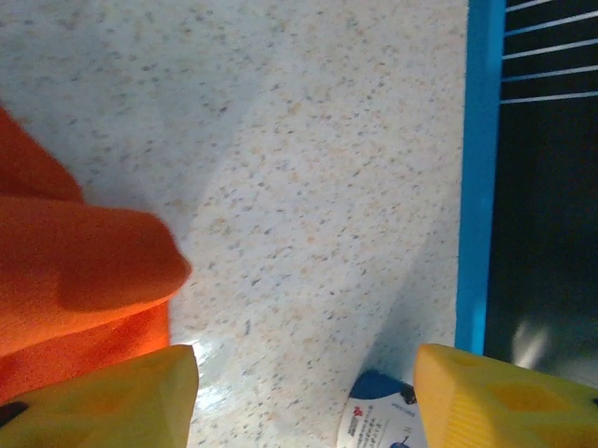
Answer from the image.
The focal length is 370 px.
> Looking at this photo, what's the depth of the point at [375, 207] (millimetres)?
231 millimeters
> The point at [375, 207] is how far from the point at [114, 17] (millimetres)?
165 millimeters
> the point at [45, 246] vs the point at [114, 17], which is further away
the point at [114, 17]
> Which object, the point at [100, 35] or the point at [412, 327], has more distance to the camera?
the point at [412, 327]
